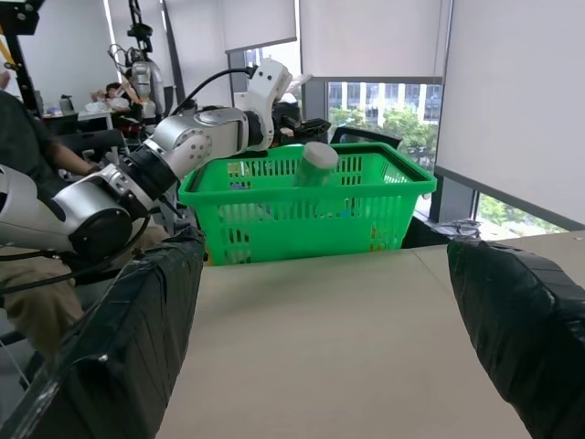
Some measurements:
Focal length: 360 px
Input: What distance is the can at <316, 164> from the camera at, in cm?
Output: 59.1 cm
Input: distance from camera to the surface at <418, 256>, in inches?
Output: 22.4 in
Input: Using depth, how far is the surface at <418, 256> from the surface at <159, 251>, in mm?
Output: 542 mm
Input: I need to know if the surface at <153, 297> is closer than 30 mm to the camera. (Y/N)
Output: N
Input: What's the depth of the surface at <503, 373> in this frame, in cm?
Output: 7.5 cm
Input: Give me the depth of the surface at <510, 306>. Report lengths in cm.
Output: 7.2 cm
